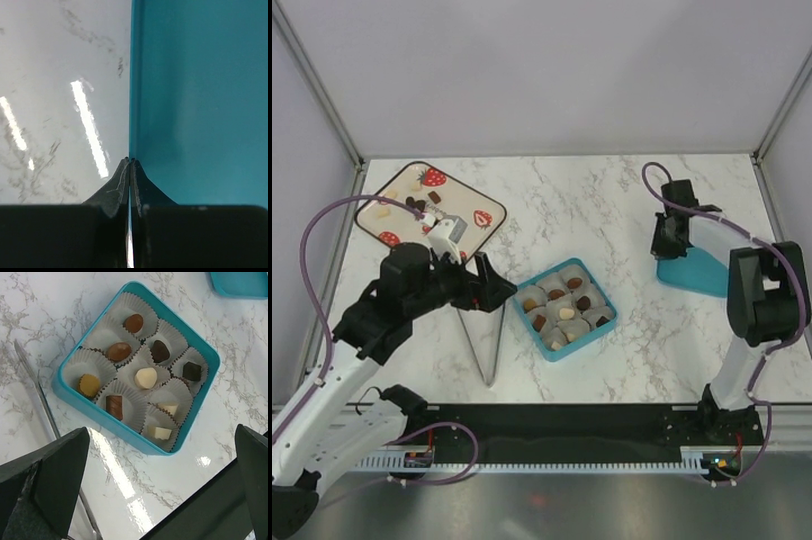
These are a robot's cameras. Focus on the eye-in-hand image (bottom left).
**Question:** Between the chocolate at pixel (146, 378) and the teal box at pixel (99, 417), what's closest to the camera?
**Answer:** the teal box

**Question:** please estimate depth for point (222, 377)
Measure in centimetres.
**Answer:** ~47 cm

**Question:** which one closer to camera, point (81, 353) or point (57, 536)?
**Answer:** point (57, 536)

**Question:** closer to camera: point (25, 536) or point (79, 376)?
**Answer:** point (25, 536)

